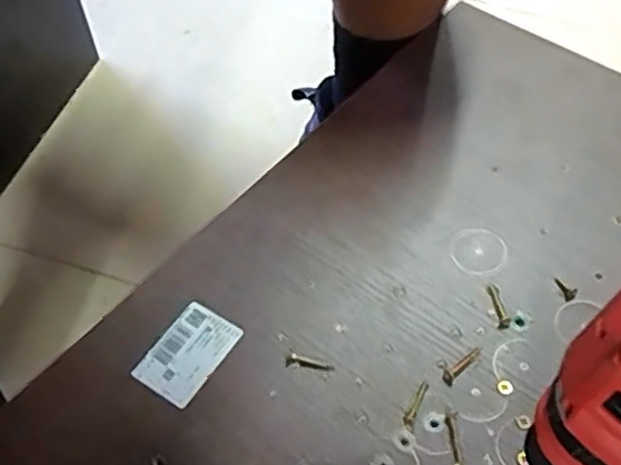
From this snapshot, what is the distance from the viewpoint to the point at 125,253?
2.380ft

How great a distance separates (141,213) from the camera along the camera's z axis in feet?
2.508

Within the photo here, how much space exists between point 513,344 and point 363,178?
156 mm

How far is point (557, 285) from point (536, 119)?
0.472ft

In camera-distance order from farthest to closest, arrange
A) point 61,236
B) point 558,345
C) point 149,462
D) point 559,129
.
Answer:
1. point 61,236
2. point 559,129
3. point 558,345
4. point 149,462

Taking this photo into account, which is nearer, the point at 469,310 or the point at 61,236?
the point at 469,310

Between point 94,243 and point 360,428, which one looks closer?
point 360,428

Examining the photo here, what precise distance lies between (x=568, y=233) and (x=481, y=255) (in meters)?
0.061

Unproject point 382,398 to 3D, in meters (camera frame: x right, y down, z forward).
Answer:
(0.041, 0.095, 0.382)

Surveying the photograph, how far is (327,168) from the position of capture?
1.620ft

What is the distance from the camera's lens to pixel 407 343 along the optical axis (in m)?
0.404

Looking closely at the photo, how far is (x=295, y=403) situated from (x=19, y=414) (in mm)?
157

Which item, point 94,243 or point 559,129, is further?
point 94,243

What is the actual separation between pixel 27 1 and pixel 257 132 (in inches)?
11.01

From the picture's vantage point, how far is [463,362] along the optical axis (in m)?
0.395

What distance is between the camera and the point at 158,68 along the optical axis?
882 millimetres

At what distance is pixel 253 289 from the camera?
0.426 m

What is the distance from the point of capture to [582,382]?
0.711 ft

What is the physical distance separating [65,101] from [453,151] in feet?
1.766

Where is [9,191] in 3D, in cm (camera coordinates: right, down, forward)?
(-33.8, -4.5, 76.1)

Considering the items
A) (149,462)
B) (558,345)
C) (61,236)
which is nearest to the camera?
(149,462)

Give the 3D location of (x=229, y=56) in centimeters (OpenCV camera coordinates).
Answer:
(-10.4, -22.3, 89.3)

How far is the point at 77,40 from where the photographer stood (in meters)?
0.828
